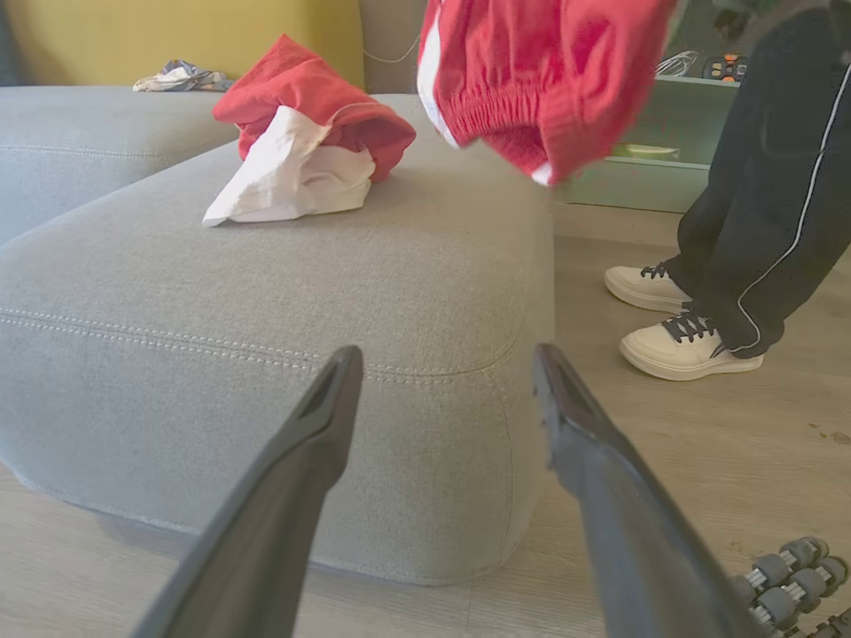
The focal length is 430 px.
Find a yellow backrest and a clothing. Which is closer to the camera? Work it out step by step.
Yellow backrest: at (90, 41), depth ≈ 112.0 cm
Clothing: at (823, 116), depth ≈ 54.4 cm
Compare the depths: 54.4 < 112.0
Answer: clothing
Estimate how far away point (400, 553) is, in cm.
36.2
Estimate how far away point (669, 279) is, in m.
0.964
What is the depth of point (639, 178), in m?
1.513
